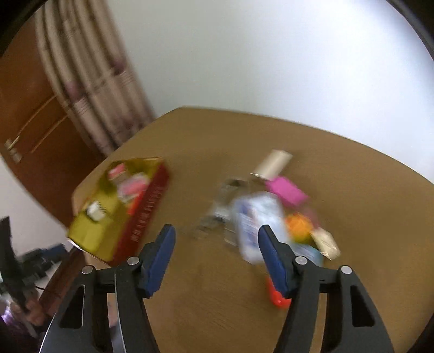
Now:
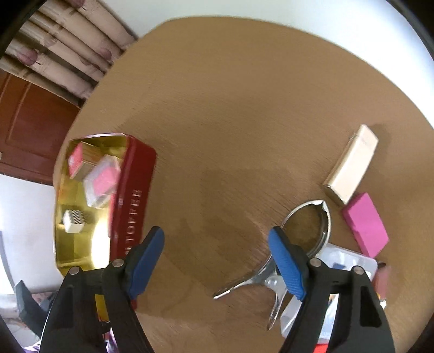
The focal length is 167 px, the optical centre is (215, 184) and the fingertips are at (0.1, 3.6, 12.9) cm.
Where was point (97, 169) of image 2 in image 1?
[130, 178]
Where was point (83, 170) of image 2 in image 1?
[120, 178]
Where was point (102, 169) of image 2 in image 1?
[135, 178]
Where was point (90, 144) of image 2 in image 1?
[129, 163]
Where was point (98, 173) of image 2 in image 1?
[131, 180]
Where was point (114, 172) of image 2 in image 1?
[143, 180]
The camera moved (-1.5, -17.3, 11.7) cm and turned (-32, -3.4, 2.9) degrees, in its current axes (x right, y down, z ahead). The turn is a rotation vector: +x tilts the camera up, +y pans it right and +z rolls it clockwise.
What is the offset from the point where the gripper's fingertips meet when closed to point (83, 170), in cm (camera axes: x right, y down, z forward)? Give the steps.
Match in image 1: (120, 178)
Lens distortion: significant, but it mostly cancels in the depth
Without the rotation = (120, 178) rotated by (32, 3.4, -2.9) degrees = (114, 79)
Parallax in y = 79 - 170 = -91 px
Pixels from centre = 79 - 184 = -105 px
Depth = (focal length · move down - pixels from centre · move ahead) / parallax = (167 · (-17.3) - (-105) · 11.7) / (-91) = (-2889.1 - (-1228.5)) / (-91) = -1660.6 / (-91) = 18.2 cm
Right of the camera ≈ -18.7 cm
Down from the camera ≈ -2.0 cm
Offset = (right, down, depth) - fingertips = (-18.7, -2.0, 18.2) - (0.1, 3.6, 12.9) = (-18.8, -5.6, 5.3) cm
Between the fingers? no
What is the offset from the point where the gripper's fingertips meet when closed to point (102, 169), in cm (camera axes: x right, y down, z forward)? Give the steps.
Match in image 1: (135, 178)
Lens distortion: significant, but it mostly cancels in the depth
Without the rotation = (135, 178) rotated by (32, 3.4, -2.9) degrees = (130, 78)
Parallax in y = 78 - 169 = -91 px
Pixels from centre = 78 - 184 = -106 px
Depth = (focal length · move down - pixels from centre · move ahead) / parallax = (167 · (-17.3) - (-106) · 11.7) / (-91) = (-2889.1 - (-1240.2)) / (-91) = -1648.9 / (-91) = 18.1 cm
Right of the camera ≈ -14.6 cm
Down from the camera ≈ -2.0 cm
Offset = (right, down, depth) - fingertips = (-14.6, -2.0, 18.1) - (0.1, 3.6, 12.9) = (-14.7, -5.6, 5.2) cm
Between the fingers? no
